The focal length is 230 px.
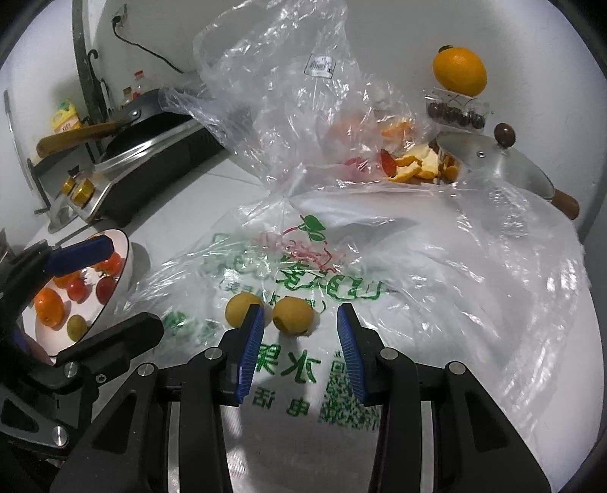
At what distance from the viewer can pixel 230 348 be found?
8.2 centimetres

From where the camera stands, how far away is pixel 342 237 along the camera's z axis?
164 millimetres

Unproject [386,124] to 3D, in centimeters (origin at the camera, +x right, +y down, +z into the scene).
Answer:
(12.1, -17.3, 27.9)

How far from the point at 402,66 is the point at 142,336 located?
0.555 m

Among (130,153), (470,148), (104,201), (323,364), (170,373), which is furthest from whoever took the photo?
(130,153)

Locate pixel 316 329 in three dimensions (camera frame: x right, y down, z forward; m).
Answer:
(0.012, 0.055, 0.152)

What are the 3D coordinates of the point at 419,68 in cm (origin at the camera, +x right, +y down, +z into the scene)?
(24.1, -36.3, 32.3)

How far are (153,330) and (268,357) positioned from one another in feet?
0.263

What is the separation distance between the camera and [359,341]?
3.41 inches

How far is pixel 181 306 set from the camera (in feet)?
0.556

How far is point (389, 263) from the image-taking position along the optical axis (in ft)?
0.514

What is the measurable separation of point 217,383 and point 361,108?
0.890ft

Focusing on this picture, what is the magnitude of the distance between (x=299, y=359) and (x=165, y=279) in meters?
0.137

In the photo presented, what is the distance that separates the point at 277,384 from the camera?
0.127 metres

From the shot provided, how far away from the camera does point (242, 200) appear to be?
27.8 cm

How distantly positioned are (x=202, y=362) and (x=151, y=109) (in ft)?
1.629

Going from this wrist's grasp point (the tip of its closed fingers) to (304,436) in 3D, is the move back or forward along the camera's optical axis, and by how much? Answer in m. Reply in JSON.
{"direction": "back", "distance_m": 0.028}

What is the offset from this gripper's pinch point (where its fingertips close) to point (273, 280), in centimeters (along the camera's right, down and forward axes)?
(-2.2, -1.1, 5.3)

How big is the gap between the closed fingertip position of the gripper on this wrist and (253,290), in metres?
0.061

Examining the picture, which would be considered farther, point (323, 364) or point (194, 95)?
point (194, 95)

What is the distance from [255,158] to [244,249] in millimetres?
155

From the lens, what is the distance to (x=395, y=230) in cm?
14.2

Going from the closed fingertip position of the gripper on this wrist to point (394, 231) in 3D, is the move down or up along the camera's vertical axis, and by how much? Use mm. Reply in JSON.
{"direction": "up", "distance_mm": 47}

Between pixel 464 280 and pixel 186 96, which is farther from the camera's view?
pixel 186 96

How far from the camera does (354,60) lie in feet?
0.674

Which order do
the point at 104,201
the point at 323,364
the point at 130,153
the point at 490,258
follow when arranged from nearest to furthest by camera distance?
the point at 490,258 < the point at 323,364 < the point at 104,201 < the point at 130,153

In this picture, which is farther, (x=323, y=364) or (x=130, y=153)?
(x=130, y=153)
